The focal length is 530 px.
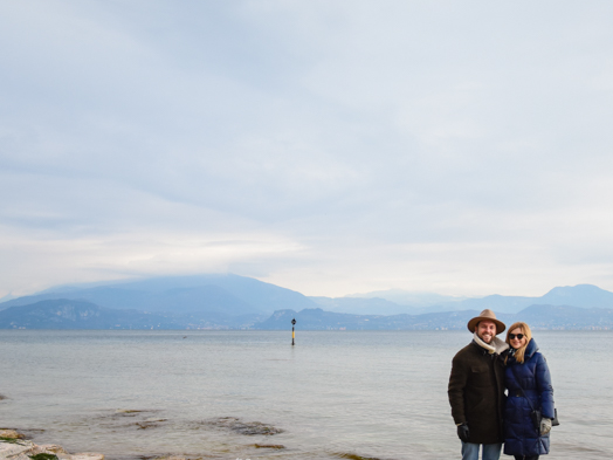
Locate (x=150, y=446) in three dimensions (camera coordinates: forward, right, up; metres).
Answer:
(17.59, -4.91, -7.01)

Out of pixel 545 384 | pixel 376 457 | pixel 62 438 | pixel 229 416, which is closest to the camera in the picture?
pixel 545 384

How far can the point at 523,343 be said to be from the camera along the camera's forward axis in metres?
7.24

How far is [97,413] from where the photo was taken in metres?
24.8

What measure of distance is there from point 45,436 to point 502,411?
58.6 feet

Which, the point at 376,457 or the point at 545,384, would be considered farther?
the point at 376,457

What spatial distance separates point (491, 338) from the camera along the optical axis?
7584 mm

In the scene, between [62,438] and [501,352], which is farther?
[62,438]

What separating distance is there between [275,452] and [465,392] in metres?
10.2

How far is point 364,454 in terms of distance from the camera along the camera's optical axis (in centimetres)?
1562

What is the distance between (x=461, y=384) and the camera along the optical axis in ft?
24.7

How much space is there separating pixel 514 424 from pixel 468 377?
0.90 meters

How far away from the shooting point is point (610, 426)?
19147mm

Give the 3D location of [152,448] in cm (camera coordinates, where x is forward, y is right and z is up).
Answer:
(1721, -473, -693)

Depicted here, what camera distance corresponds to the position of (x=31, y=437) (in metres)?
19.4

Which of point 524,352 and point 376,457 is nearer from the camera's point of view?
point 524,352

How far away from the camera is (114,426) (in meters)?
21.3

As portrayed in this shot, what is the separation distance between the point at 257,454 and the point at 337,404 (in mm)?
11133

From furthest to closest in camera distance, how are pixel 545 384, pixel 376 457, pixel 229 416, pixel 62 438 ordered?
pixel 229 416, pixel 62 438, pixel 376 457, pixel 545 384

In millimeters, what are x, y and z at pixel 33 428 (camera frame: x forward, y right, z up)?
(21361, -10225, -7642)

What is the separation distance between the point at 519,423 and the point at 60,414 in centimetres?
2301

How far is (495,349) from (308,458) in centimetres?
977

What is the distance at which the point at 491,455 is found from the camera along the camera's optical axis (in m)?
7.62
